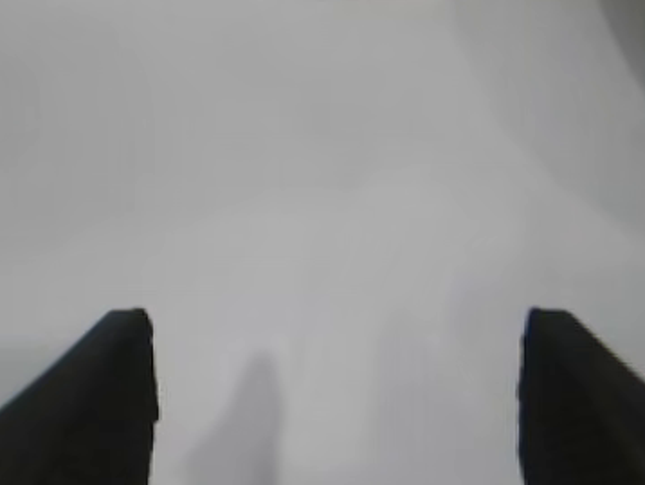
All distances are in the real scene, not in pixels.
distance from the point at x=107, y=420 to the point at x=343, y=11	22.9 cm
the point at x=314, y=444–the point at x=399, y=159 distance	9.2 cm
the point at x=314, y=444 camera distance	27.6 cm
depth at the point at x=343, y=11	30.7 cm
